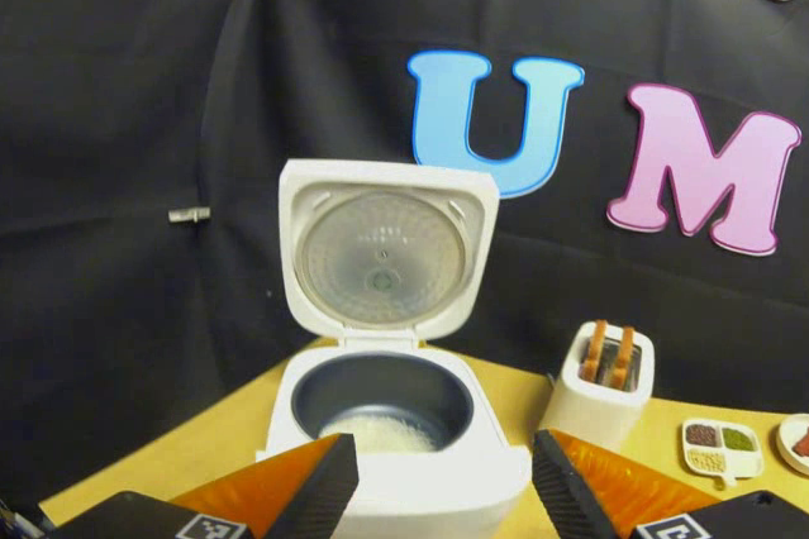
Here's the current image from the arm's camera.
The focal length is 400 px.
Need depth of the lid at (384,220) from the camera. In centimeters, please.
44.1 cm
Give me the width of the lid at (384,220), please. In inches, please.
9.4 in
